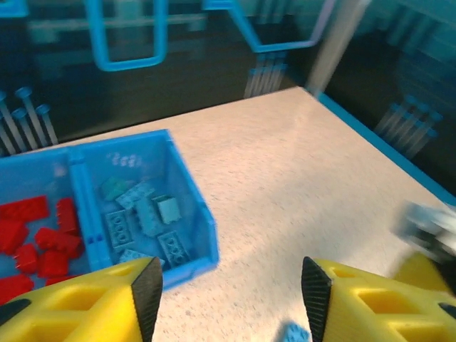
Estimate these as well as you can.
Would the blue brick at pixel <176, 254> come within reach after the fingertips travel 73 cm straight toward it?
Yes
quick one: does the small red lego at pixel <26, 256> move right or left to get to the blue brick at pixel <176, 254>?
Right
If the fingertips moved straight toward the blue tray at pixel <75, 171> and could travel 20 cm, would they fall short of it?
Yes
